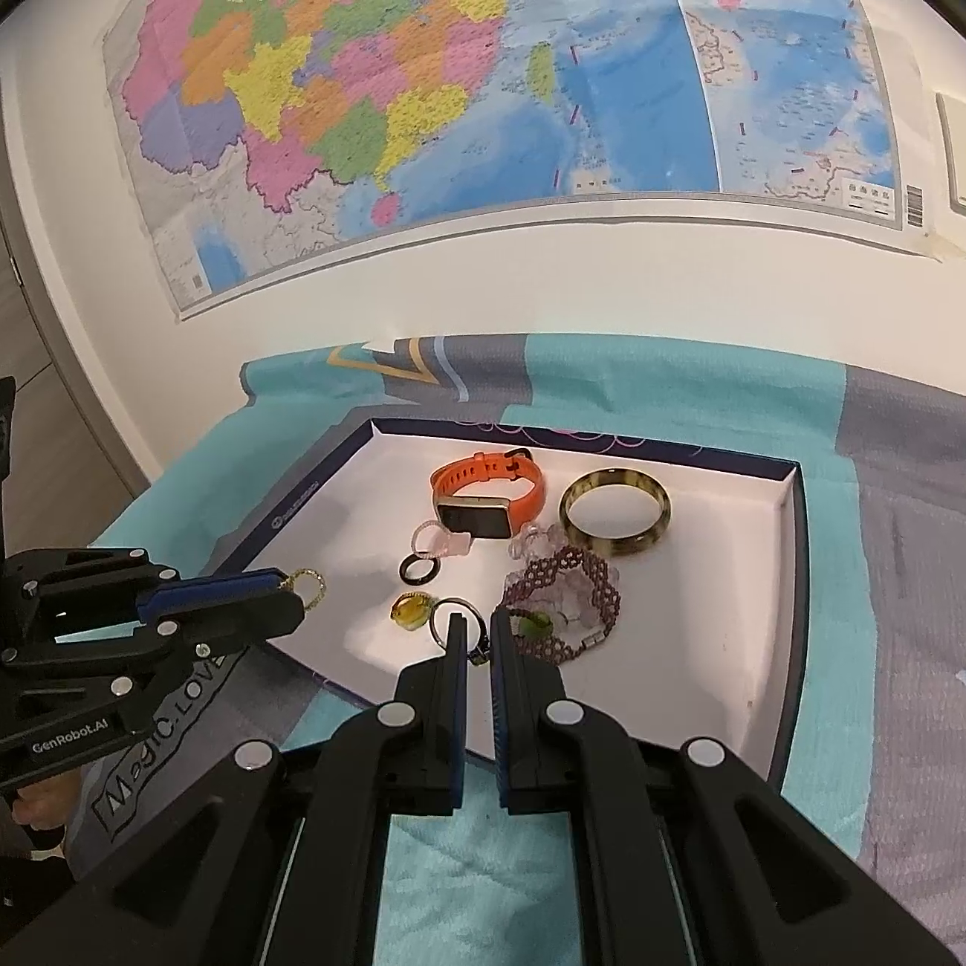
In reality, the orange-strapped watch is six centimetres wide.
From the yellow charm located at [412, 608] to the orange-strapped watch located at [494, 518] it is seven centimetres.
